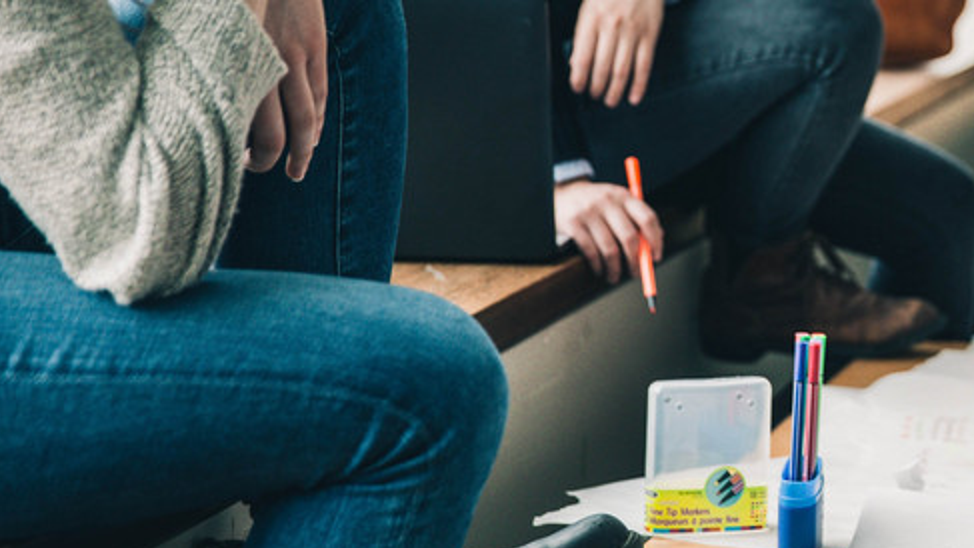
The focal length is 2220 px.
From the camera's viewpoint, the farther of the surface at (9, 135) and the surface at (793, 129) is the surface at (793, 129).
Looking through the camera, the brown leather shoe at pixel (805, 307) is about 7.7 feet away.
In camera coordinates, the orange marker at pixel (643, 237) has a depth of 6.9 feet.
